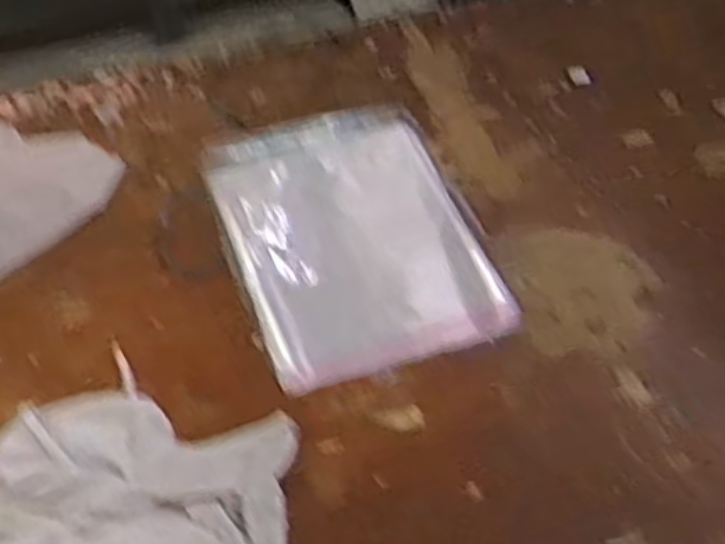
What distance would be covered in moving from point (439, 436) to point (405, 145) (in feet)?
1.53

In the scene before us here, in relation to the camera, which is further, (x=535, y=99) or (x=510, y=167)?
(x=535, y=99)

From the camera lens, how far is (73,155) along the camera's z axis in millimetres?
1312

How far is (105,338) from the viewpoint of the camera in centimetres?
108.6

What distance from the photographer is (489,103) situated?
1358mm

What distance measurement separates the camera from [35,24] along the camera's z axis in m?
2.38

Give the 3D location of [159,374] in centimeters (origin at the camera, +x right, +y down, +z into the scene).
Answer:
(-24.4, 12.3, 107.5)

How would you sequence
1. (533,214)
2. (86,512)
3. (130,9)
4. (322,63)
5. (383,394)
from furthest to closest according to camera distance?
(130,9) > (322,63) > (533,214) > (383,394) > (86,512)

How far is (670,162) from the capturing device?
1291 mm

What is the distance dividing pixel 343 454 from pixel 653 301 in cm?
47.3

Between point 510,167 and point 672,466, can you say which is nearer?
point 672,466

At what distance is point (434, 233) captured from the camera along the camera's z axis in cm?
113.8

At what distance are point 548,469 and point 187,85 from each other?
0.79m

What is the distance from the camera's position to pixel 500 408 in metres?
1.03

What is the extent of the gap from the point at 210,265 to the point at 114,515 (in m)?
0.36

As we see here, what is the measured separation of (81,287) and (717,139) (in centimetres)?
89.2

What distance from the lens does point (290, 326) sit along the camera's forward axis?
1086mm

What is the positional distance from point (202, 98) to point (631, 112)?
0.65 metres

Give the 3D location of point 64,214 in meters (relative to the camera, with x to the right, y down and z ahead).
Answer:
(-0.417, -0.080, 1.248)

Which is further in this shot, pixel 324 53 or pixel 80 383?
pixel 324 53

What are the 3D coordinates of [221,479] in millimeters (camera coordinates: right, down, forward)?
(-152, 224, 973)

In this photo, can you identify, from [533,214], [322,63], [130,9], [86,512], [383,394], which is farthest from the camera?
[130,9]

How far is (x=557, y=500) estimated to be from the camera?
3.172 feet
